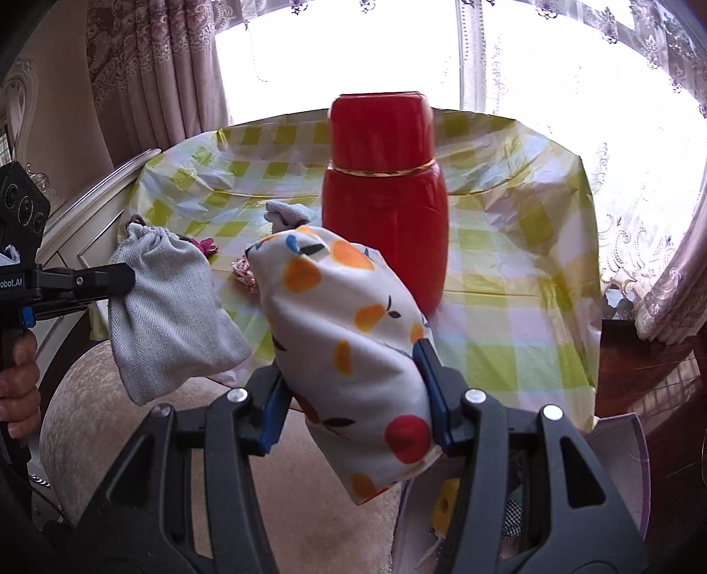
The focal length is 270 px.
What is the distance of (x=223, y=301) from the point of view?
0.35 meters

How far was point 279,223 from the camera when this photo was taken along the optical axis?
1.332 feet

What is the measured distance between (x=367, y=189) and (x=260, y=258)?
0.14m

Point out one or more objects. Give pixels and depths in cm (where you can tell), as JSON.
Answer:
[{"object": "beige upholstered seat", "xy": [132, 424]}, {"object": "white fruit-print pouch", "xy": [349, 336], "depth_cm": 8.5}, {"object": "container", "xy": [623, 468]}]

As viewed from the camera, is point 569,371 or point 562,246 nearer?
point 569,371

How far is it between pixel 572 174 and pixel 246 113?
847 millimetres

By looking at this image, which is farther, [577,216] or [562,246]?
[562,246]

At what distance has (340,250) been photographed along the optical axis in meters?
0.10

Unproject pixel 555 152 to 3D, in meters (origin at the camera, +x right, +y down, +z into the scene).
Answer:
(0.313, -0.193, 0.313)

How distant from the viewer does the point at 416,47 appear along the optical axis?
20.54 inches

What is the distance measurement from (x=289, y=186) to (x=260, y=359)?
1.467ft

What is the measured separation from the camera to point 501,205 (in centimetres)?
41.6

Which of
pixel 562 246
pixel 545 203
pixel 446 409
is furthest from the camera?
pixel 545 203

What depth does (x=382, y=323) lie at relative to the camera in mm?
95

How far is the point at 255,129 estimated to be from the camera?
2.142 ft

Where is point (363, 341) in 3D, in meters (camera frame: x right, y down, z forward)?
(0.002, 0.021, 0.085)

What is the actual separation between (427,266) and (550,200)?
249 millimetres

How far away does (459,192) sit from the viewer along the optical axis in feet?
1.60
